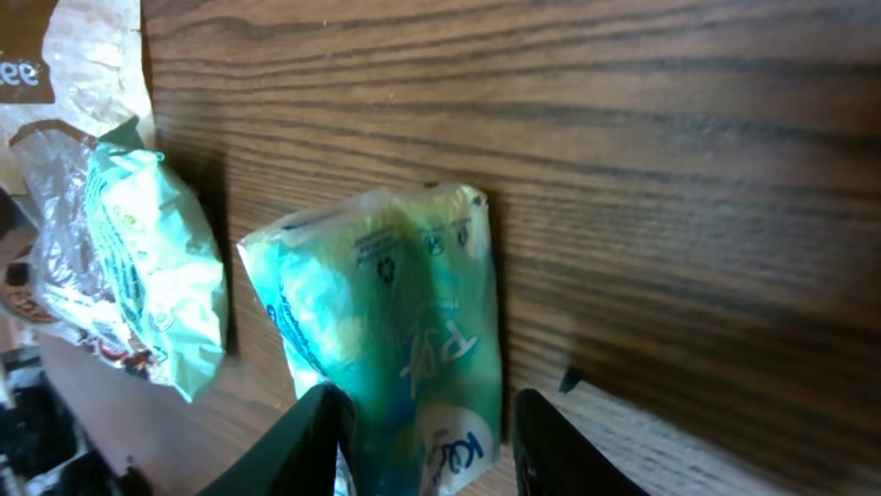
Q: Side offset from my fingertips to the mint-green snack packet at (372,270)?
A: 11 millimetres to the left.
